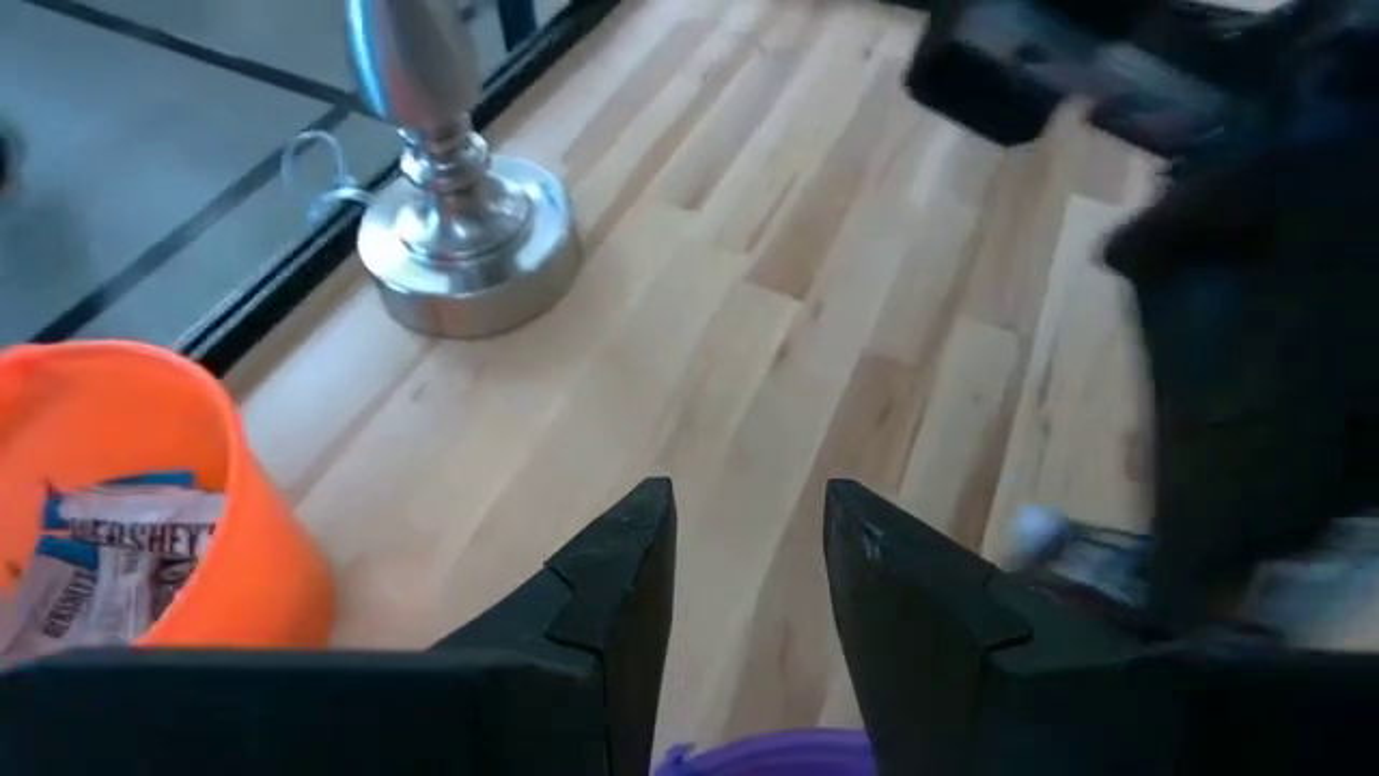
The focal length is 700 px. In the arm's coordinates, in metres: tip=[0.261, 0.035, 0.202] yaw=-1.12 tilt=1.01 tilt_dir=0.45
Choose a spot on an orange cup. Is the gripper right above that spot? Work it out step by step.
Orange cup: pixel (117, 410)
Spot straight below the gripper: (723, 770)
Error right in the image: about -0.241 m
Error up in the image: about 0.112 m
Image right, in the arm's axes = (cos(yaw), sin(yaw)) = (cos(-1.12), sin(-1.12)) = (0.436, -0.900)
Image up, in the arm's axes = (-sin(yaw), cos(yaw)) = (0.900, 0.436)
Move = error right * image right + error up * image up = -0.241 * (0.436, -0.900) + 0.112 * (0.900, 0.436) = (-0.004, 0.266) m
Target = tip + move = (0.261, 0.035) + (-0.004, 0.266) = (0.257, 0.301) m
Distance to move = sqrt((-0.004)^2 + 0.266^2) = 0.266 m
Lined up (within 0.02 m)? 0.266 >= 0.02, so no
